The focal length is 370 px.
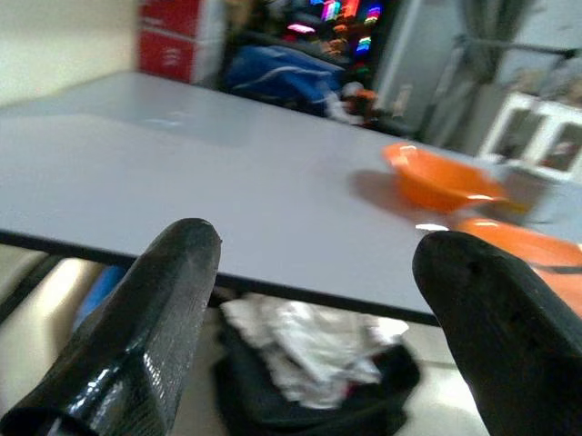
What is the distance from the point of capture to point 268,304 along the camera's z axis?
3.084ft

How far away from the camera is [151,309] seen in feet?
0.20

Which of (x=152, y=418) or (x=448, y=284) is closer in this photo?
(x=152, y=418)

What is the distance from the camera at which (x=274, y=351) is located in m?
0.86

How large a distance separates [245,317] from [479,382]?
0.88m

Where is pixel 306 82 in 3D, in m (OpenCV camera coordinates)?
(0.037, -0.344, 0.956)

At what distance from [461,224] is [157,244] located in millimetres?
496

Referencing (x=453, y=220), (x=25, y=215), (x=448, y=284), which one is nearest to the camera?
(x=448, y=284)

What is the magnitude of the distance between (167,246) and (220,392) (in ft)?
3.04

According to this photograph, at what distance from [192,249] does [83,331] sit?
2.7 cm

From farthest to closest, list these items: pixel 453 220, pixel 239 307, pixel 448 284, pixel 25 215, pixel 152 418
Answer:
pixel 239 307
pixel 453 220
pixel 25 215
pixel 448 284
pixel 152 418

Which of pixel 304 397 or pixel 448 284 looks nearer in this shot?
pixel 448 284

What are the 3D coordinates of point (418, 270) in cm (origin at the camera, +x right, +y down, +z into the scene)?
(3.5, 1.5, 10.2)

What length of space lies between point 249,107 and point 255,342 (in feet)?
1.78

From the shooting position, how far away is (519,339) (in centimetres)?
6.3

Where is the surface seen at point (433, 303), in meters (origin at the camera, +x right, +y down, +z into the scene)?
(0.036, 0.023, 0.095)

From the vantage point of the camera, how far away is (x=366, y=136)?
2.844 feet

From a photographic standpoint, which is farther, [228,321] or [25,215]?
[228,321]

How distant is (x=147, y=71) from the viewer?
905 millimetres

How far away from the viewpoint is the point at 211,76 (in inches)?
41.07

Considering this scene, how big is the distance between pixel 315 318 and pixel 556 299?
0.89 meters

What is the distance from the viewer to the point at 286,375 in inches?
32.23

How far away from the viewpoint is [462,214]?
21.58 inches
